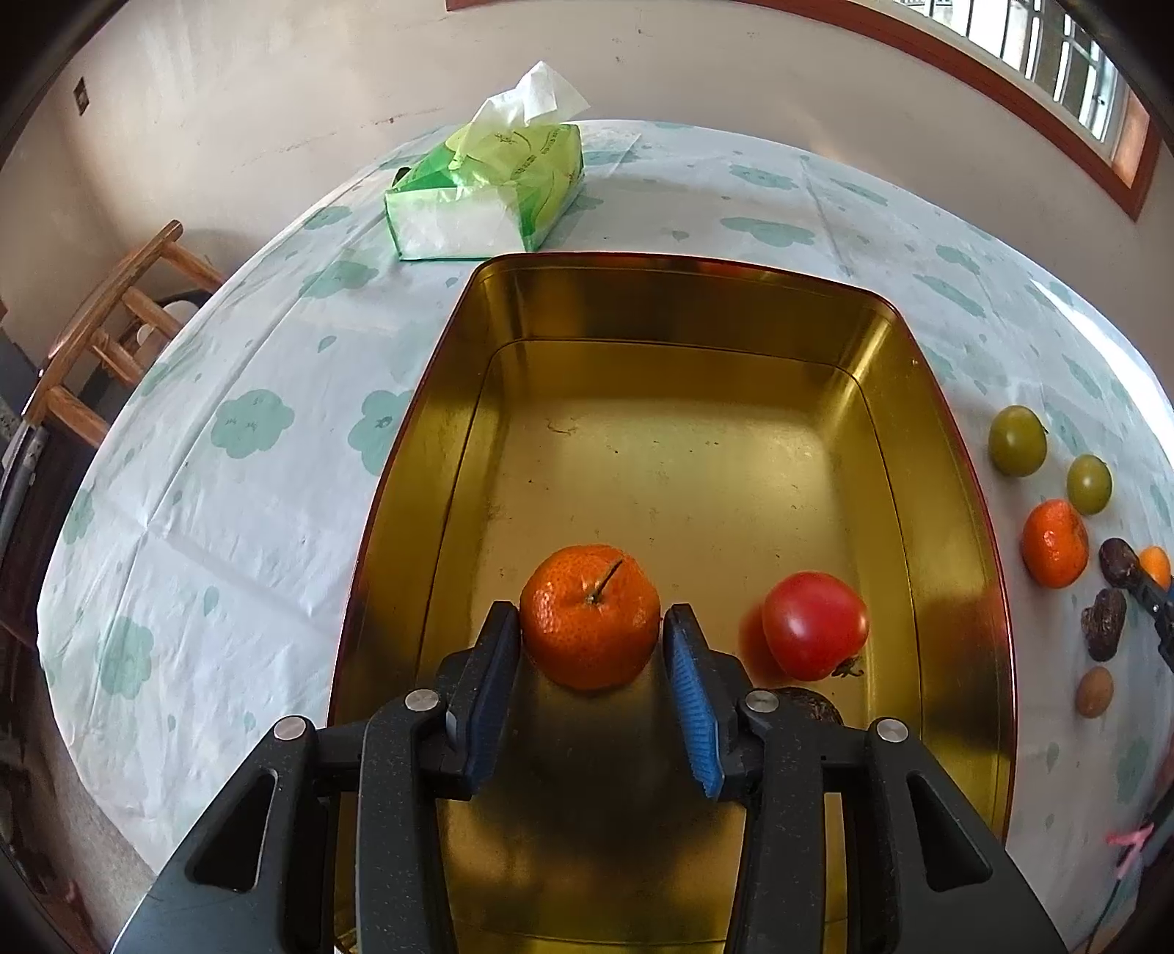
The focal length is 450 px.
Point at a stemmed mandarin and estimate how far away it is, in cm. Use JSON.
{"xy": [591, 613], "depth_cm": 10.7}
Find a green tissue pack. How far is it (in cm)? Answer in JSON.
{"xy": [487, 195], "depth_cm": 20.5}
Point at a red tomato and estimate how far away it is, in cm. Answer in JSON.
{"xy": [815, 624], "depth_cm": 11.1}
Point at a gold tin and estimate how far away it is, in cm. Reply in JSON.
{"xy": [660, 309], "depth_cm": 17.8}
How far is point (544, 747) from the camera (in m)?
0.121
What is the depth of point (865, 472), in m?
0.164
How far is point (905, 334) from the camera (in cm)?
13.9
